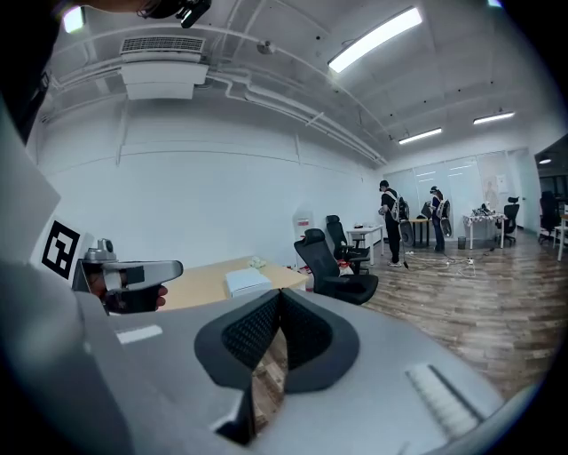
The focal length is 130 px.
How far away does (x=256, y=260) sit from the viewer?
1.27 m

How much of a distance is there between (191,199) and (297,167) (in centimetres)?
184.7

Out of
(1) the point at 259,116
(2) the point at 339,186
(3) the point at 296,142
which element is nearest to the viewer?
(1) the point at 259,116

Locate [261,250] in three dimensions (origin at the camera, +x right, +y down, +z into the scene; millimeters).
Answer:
(-293, 382, 1881)

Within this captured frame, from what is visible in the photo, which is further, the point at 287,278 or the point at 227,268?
the point at 227,268

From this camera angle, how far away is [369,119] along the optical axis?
3.00m

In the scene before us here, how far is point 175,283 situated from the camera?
94.9 cm

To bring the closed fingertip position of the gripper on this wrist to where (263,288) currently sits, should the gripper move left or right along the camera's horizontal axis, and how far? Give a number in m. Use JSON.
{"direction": "left", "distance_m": 0.113}

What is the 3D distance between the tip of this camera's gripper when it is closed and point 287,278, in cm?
96.6

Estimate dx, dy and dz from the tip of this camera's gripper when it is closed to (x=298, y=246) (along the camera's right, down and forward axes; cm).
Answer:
(20.0, 21.7, 143.2)

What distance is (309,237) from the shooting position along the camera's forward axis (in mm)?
1585

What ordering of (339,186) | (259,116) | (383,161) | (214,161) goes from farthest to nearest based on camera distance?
(383,161) > (339,186) > (259,116) > (214,161)

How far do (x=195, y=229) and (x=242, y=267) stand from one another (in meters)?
0.74

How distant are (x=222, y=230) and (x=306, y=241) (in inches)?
41.66

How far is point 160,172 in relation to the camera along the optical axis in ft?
4.13

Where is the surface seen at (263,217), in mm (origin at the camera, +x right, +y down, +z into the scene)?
(-274, -88, 1942)

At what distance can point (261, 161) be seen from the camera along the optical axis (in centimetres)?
201.0

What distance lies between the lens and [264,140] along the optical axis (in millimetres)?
2075

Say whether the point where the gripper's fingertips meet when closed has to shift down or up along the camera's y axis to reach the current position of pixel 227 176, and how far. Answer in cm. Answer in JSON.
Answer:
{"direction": "up", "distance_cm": 69.6}

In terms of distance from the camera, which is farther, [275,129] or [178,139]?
[275,129]

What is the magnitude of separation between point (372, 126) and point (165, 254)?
5.81 m

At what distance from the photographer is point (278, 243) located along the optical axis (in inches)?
79.99

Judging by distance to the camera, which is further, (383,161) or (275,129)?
(383,161)

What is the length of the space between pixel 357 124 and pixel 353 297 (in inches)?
162.99

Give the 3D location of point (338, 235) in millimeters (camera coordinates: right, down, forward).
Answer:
(1144, 237, 2594)

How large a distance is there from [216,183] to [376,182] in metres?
5.55

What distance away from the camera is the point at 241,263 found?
1.47 m
